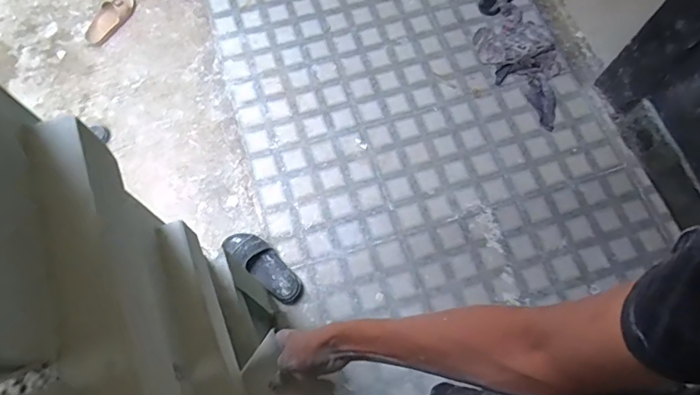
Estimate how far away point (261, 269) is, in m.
1.400
